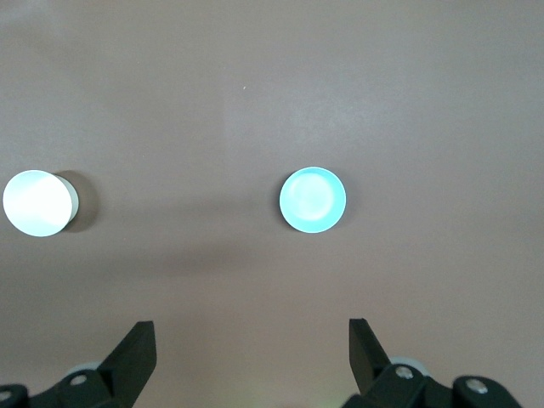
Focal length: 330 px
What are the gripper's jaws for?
They are used to grasp and hold objects.
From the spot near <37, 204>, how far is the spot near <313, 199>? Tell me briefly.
~507 millimeters
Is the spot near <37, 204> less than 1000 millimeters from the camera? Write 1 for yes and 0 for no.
1
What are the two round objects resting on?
A plain, greyish-brown surface.
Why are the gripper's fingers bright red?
They aren't red; the gripper's fingers are black.
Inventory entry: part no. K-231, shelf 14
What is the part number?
K-231
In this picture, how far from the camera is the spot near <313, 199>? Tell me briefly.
The depth is 620 millimeters.
